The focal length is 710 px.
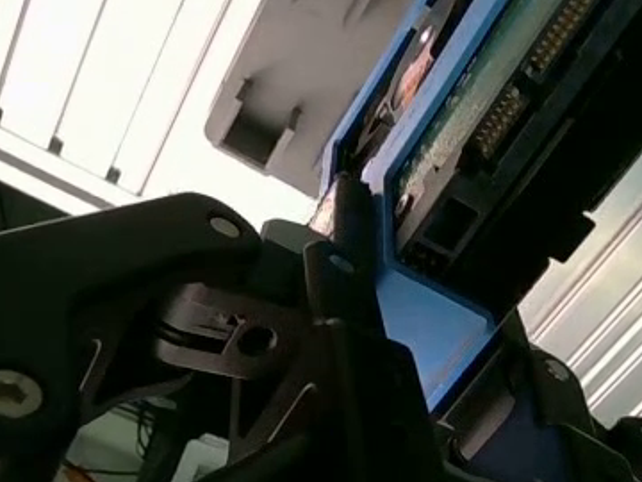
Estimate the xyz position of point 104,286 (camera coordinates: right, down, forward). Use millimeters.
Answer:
(-28, 6, 92)

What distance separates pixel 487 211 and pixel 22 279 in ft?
0.273

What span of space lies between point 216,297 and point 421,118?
7.4 cm

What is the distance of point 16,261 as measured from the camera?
0.089 metres

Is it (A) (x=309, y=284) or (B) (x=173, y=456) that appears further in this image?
(B) (x=173, y=456)

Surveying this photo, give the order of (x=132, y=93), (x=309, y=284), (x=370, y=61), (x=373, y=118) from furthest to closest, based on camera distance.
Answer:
(x=132, y=93) → (x=370, y=61) → (x=373, y=118) → (x=309, y=284)

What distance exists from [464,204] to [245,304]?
49 millimetres

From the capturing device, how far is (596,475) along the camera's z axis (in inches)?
3.69

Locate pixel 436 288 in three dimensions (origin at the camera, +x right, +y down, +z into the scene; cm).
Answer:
(2.2, 0.9, 13.5)

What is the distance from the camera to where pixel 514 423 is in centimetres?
11.8

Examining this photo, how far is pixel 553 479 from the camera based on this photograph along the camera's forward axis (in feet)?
0.316

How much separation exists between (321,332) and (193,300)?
0.021 meters

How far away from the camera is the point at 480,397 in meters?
0.134

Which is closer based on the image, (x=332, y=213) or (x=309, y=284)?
(x=309, y=284)

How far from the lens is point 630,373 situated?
0.528 meters

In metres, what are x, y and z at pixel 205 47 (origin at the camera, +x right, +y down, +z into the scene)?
(-0.068, -0.115, 0.438)

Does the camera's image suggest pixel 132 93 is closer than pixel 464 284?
No

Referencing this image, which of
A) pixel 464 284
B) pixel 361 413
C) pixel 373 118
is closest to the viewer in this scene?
pixel 361 413

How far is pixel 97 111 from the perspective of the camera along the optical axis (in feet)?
1.510

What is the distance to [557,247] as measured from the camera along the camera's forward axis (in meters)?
0.134

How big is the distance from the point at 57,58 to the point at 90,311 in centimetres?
39.6

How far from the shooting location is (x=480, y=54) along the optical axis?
0.487 ft

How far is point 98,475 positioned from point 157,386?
5.130 ft
